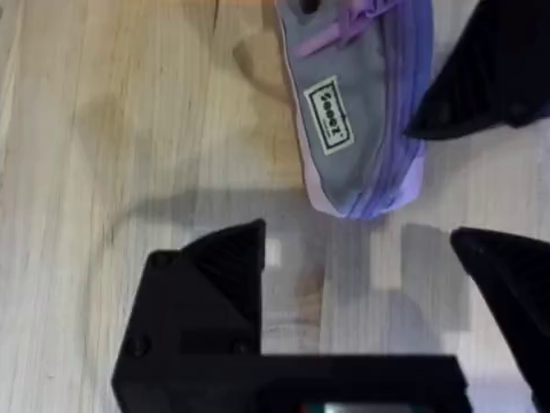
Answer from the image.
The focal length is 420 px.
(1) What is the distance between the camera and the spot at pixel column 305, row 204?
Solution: ~28.5 centimeters
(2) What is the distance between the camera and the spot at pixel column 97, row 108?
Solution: ~29.1 centimeters
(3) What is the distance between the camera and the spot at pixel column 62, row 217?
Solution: ~28.5 centimeters
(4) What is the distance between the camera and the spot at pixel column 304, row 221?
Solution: ~28.4 centimeters
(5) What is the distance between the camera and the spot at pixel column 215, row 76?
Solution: ~29.2 centimeters
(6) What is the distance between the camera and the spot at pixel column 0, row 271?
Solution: ~28.3 centimeters
